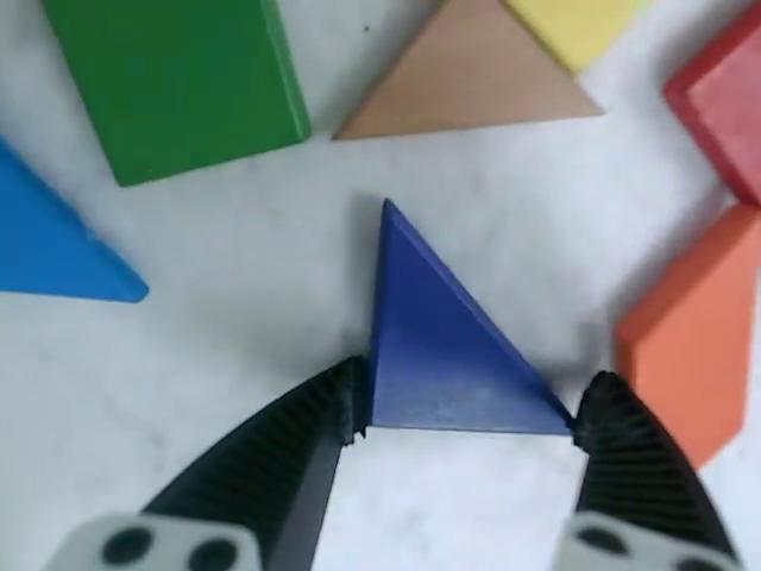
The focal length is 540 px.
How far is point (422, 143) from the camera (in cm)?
10.4
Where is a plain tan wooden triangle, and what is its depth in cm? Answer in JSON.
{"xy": [473, 70], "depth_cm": 9.4}
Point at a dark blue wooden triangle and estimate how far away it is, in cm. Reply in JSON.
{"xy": [447, 374], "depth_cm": 11.2}
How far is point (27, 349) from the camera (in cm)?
11.2
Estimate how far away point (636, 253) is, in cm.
11.6
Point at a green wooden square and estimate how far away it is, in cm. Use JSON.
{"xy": [188, 83], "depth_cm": 8.9}
